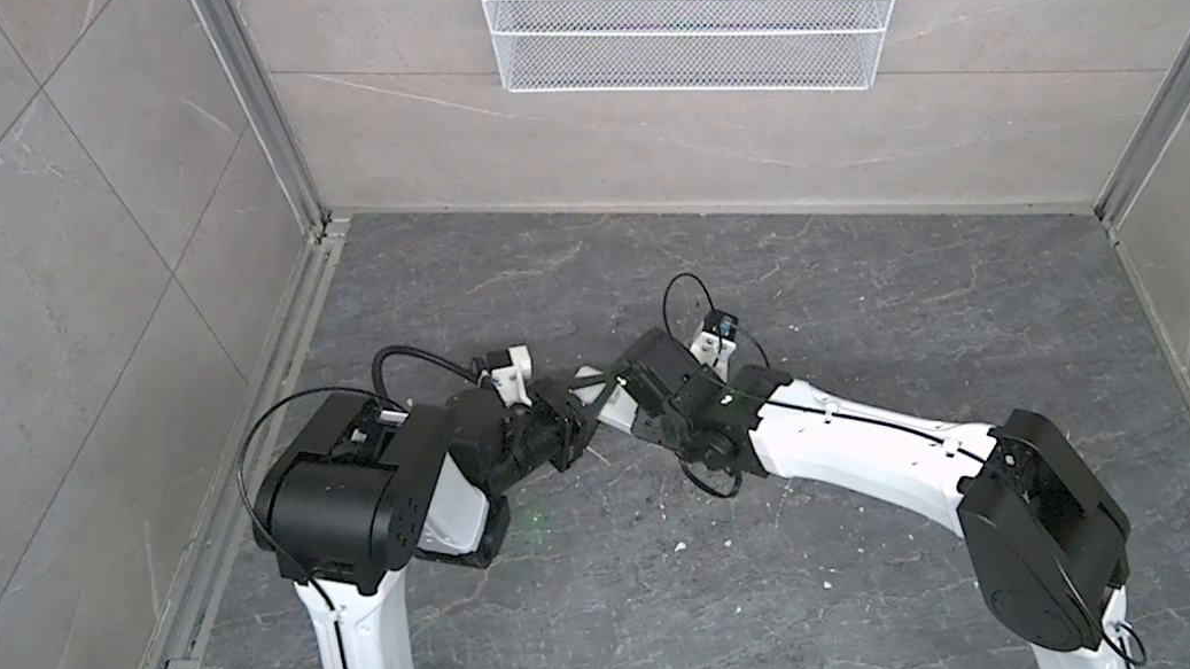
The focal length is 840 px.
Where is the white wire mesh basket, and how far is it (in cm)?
(791, 21), 90.2 cm
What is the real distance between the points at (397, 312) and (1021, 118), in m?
0.888
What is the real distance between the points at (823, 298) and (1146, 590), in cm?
49.3
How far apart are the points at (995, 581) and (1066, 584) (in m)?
0.041
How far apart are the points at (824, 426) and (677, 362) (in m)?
0.156
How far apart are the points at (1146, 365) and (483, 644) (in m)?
0.869
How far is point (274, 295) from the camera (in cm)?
118.7
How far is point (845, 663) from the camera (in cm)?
83.8
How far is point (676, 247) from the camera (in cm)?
119.5
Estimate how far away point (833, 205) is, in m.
1.264
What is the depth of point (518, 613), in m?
0.866
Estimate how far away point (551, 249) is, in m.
1.193
